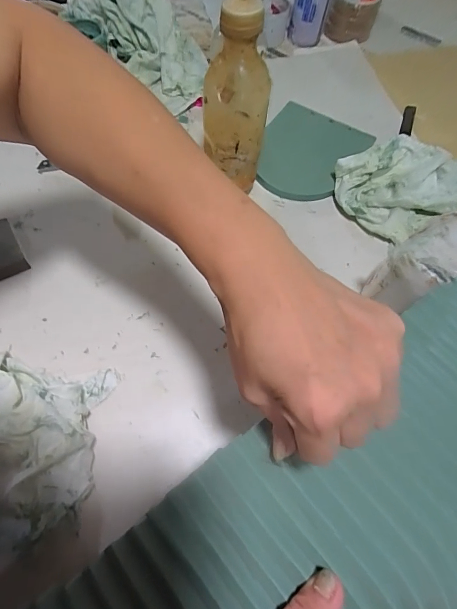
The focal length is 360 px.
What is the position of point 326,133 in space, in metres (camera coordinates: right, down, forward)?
(0.148, -0.264, 0.590)

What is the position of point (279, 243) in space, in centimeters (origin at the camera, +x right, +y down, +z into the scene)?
(2.6, -3.2, 20.1)

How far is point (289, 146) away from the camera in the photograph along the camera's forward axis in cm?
59.0

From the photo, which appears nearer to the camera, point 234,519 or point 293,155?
point 234,519

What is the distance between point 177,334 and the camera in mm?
411

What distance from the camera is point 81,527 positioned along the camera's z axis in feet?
0.994

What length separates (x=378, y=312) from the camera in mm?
193

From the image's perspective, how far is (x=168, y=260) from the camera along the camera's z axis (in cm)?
45.3

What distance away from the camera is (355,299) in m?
0.197

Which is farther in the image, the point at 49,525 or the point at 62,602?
the point at 49,525

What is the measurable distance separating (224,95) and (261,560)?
0.412 m

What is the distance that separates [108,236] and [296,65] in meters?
0.452

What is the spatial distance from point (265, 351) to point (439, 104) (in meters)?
0.663

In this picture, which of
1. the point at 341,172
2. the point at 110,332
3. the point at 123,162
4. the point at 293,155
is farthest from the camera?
the point at 293,155

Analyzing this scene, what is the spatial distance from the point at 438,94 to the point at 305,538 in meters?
0.704

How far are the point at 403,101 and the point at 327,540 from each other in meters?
0.660

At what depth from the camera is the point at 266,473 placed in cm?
23.4

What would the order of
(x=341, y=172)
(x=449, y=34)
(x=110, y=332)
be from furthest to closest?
(x=449, y=34) → (x=341, y=172) → (x=110, y=332)

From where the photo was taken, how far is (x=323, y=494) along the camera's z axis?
0.232 meters

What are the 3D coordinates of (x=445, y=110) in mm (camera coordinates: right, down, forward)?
(349, -317, 643)

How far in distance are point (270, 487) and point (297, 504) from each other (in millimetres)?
19

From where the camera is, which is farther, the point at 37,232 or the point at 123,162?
the point at 37,232

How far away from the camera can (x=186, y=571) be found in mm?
207
